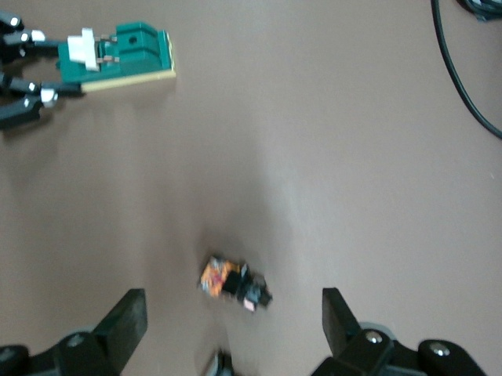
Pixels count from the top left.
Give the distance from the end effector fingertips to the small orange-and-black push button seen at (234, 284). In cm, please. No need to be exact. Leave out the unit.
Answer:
15
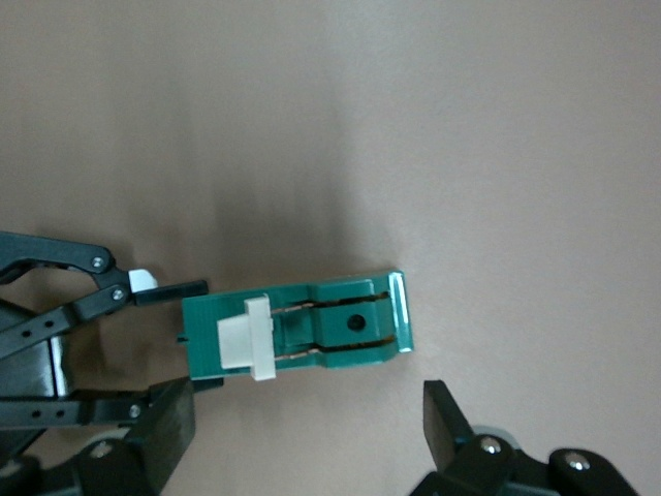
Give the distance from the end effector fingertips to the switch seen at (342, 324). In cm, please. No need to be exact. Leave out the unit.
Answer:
4
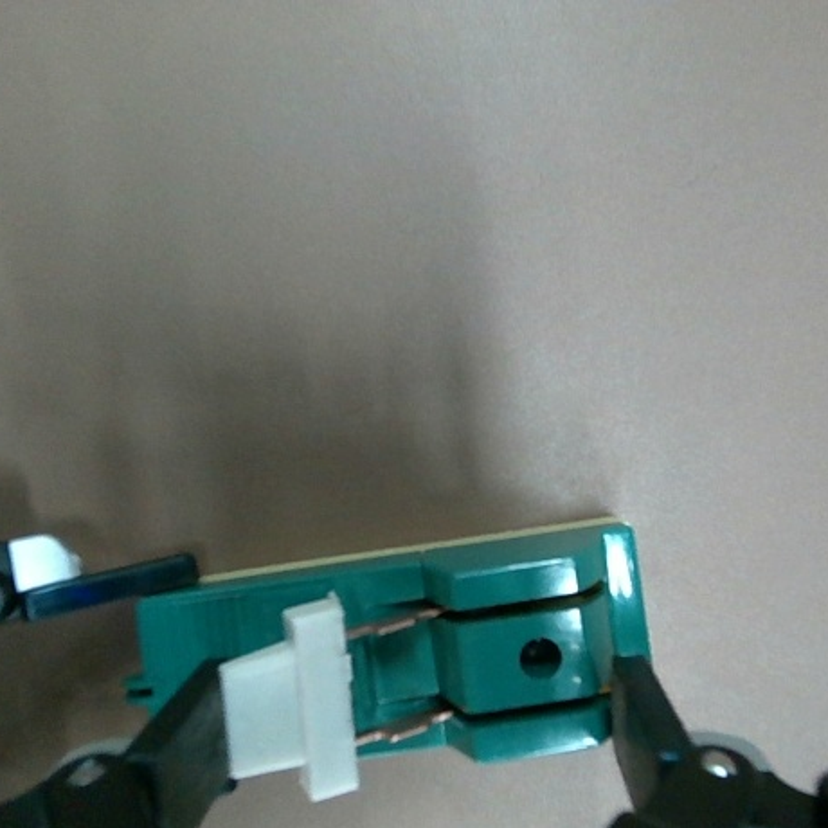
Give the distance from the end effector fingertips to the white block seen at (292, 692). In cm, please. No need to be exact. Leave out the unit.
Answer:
4
